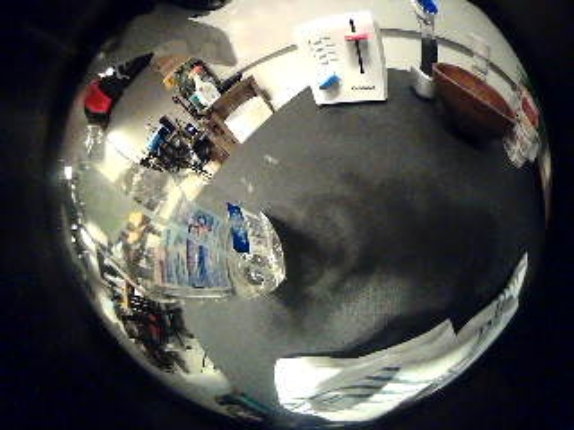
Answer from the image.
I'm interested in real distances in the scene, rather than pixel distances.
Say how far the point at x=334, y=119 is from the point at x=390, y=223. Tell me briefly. My estimate is 8.3 inches.
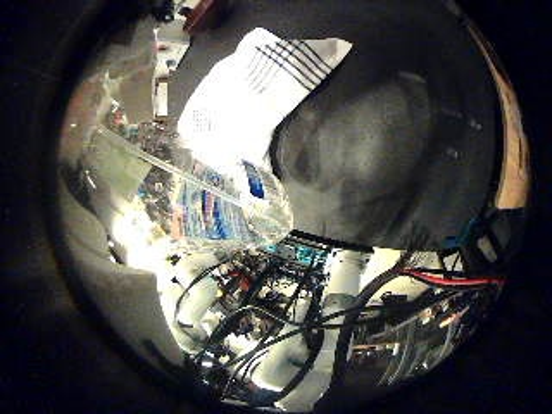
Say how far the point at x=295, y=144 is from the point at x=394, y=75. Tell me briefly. My estimate is 8.0 inches.
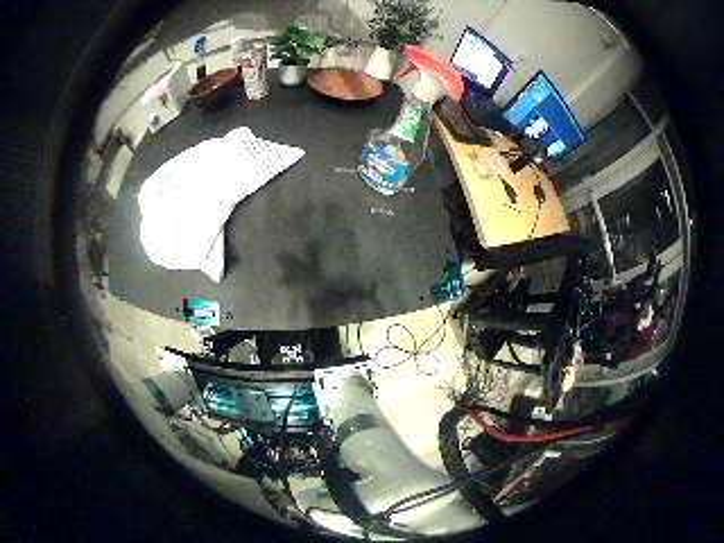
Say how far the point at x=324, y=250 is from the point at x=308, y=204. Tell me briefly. My estimate is 3.9 inches.
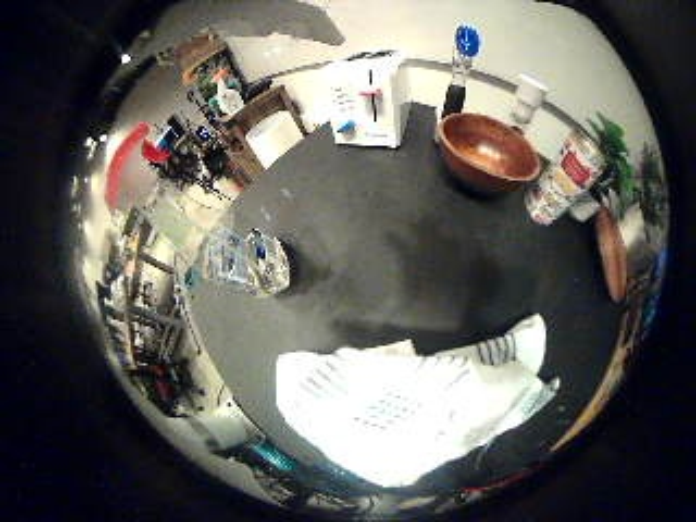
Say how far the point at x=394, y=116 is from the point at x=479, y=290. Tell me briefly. My estimate is 12.9 inches.
